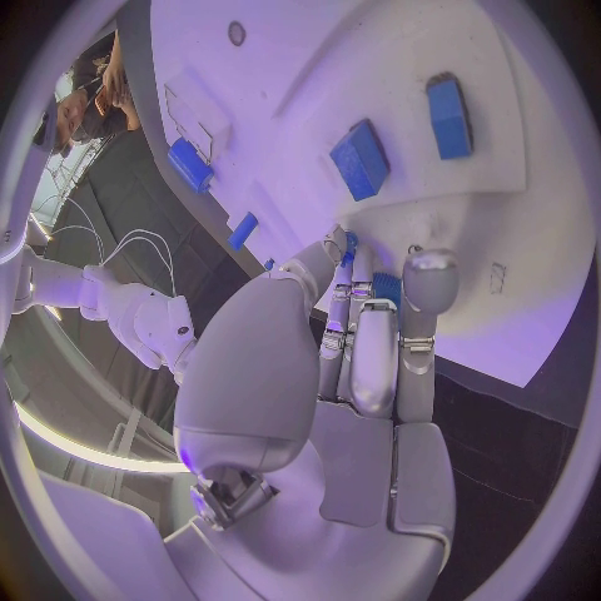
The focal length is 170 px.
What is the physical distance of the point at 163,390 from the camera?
0.967 metres

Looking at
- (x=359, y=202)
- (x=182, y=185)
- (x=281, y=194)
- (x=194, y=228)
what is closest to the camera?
(x=359, y=202)

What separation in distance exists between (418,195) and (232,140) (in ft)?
0.493

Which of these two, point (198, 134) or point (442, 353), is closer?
point (198, 134)

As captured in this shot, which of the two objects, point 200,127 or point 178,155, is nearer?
point 200,127

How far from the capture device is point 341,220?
0.379 ft

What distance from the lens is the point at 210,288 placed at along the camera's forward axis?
1165 mm

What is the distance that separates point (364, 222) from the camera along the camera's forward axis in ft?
0.335

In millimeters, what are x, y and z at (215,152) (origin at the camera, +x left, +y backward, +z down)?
(80, -122, -110)

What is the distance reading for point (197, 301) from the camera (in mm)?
1109

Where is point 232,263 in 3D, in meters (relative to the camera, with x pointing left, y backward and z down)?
(0.548, -1.237, -0.237)

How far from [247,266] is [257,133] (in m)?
0.555

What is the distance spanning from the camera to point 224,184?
0.192 metres

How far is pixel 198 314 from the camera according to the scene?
112.4 cm

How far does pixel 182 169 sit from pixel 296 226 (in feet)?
0.516

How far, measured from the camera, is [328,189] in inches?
3.95

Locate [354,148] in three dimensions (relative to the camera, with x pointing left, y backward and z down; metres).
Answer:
(-0.019, -0.052, -0.045)

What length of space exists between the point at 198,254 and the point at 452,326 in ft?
4.380

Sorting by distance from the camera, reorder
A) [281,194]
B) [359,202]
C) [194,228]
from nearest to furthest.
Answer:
1. [359,202]
2. [281,194]
3. [194,228]

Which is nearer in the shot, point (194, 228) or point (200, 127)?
point (200, 127)

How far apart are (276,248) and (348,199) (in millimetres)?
134

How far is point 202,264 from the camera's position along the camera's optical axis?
3.612 feet

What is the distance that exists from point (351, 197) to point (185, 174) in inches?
7.83
